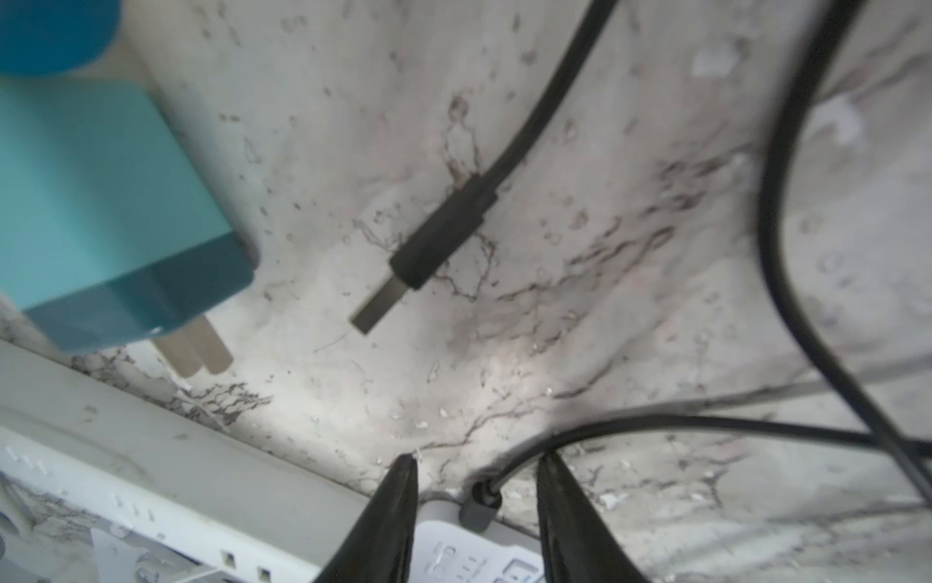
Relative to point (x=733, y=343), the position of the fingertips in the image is lower.
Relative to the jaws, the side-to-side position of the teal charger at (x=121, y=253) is 2.6 in left.
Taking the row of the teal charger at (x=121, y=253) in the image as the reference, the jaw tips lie below it.
